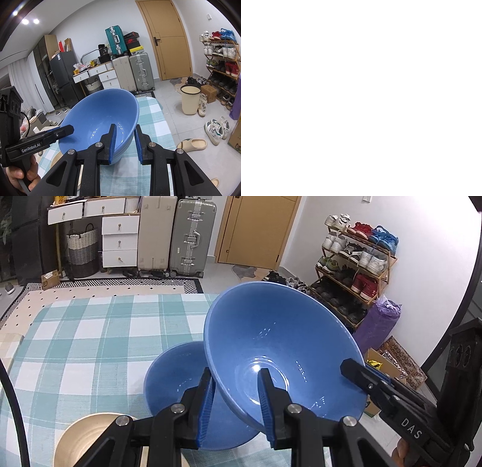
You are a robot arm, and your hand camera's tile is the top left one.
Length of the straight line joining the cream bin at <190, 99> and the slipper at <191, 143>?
0.52 m.
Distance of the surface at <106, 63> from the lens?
1.79 m.
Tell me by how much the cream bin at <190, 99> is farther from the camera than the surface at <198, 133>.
0.17 m.
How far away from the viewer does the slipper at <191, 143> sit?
0.60 m.
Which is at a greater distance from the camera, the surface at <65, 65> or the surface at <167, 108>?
The surface at <65, 65>.
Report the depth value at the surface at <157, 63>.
2.19 m.
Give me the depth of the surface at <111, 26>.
1.74 m.
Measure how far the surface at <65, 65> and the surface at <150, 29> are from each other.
2.40 m.
